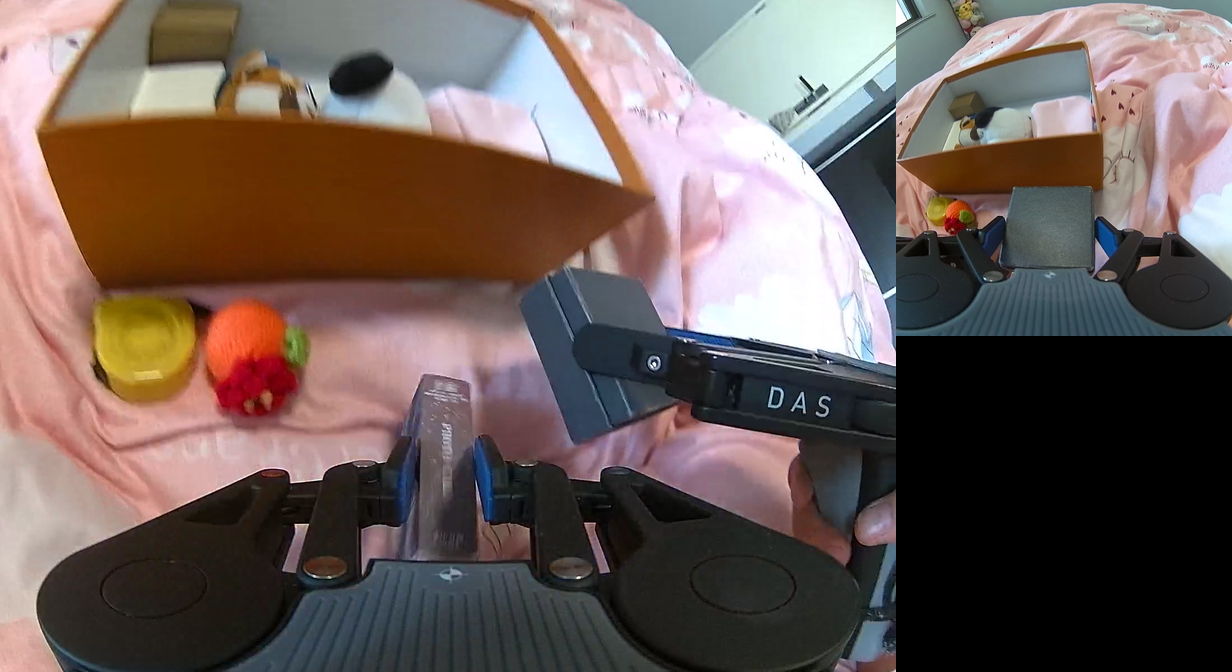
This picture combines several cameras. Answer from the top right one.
1. How far away does the spot at column 1049, row 178 sit from the point where this was shot (cm)?
24.0 cm
2. Find the distance between the spot at column 1121, row 38 and the dark grey case located at column 1050, row 225. Measure in cm.
47.0 cm
3. From where this photo was taken, how far away is the spot at column 1121, row 38 (cm)?
38.7 cm
